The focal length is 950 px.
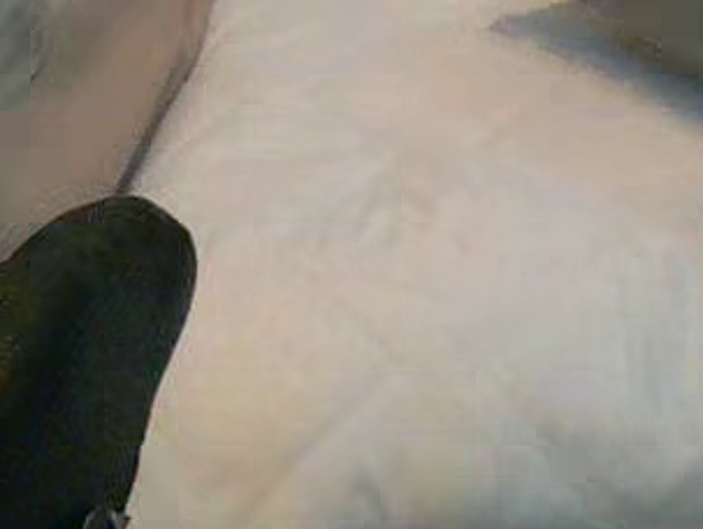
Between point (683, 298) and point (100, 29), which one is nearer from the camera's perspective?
point (683, 298)

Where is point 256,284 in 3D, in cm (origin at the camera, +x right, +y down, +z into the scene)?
(-4.1, 0.8, 42.0)

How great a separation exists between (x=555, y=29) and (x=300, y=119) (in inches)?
5.91

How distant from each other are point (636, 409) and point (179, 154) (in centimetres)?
28.0

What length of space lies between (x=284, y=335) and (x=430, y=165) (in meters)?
0.116

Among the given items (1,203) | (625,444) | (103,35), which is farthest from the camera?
(103,35)

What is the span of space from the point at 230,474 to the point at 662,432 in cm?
16.0

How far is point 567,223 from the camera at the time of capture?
402mm

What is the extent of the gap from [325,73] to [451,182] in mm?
137

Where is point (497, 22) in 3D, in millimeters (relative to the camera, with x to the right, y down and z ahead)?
(85, -140, 536)

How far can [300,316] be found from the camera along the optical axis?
0.400 metres

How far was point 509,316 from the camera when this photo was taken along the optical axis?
378 mm

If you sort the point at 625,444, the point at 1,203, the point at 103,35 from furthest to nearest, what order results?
the point at 103,35
the point at 1,203
the point at 625,444

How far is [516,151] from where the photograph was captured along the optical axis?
445 mm

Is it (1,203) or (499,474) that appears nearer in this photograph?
(499,474)

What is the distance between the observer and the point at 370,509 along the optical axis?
353 mm

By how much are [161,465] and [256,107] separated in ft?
0.755

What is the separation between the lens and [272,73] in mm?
554

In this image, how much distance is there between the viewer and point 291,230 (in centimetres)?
44.2

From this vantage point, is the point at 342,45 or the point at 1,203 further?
the point at 342,45

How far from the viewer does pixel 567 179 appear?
1.385 feet

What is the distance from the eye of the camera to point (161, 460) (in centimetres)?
36.7

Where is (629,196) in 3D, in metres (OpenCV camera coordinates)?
(0.122, -0.030, 0.405)
